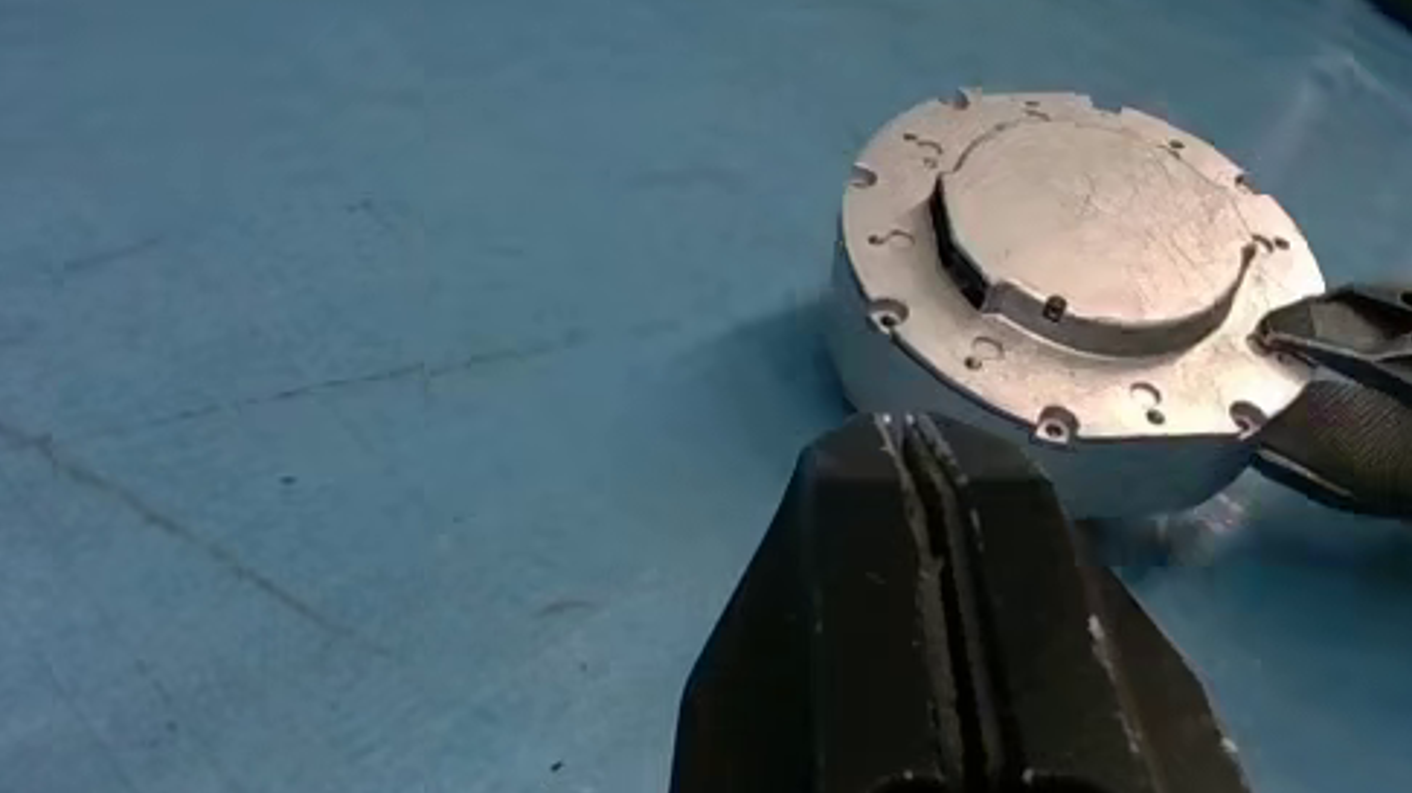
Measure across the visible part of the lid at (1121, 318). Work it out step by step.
Real span ≈ 8.8 cm
Edges: (847, 185), (1291, 401)
Apparent span = √((1291 − 847)² + (401 − 185)²) = 494 px
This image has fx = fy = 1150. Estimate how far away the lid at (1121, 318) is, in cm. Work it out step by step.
Depth = focal length × real span ÷ apparent span = 1150 × 8.8 ÷ 494 = 20.5 cm
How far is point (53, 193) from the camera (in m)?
0.206
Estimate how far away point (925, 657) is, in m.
0.066
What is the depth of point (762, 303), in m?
0.244
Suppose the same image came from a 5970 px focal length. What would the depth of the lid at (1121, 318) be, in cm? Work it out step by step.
Depth = focal length × real span ÷ apparent span = 5970 × 8.8 ÷ 494 = 106.3 cm
